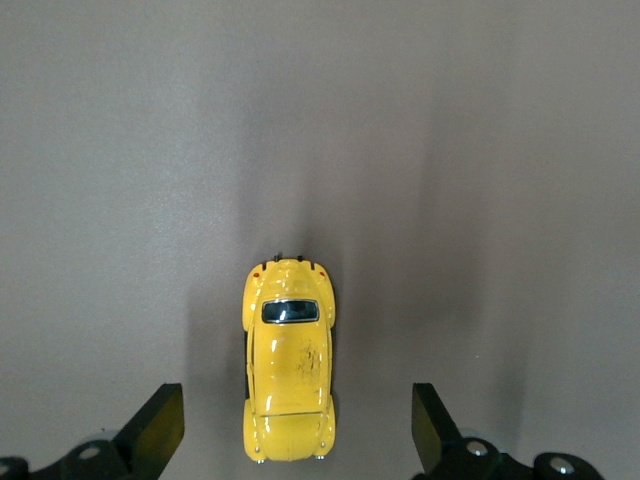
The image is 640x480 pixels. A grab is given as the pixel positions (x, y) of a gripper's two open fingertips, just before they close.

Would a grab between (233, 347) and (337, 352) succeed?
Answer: Yes

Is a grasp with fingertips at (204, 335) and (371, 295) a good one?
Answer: Yes

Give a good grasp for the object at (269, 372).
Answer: [[227, 352], [344, 347]]

